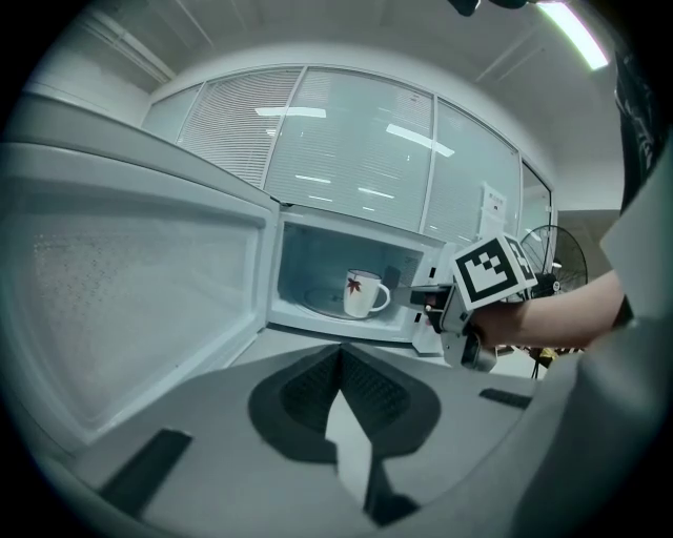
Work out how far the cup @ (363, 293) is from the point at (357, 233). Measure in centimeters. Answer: about 12.2 cm
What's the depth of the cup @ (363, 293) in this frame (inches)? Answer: about 12.6 in
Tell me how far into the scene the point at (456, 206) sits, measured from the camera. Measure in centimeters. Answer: about 95.3 cm
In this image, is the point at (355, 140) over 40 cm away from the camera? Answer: yep
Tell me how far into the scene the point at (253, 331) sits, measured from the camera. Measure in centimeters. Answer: about 24.9 cm
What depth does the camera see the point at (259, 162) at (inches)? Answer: about 34.9 in
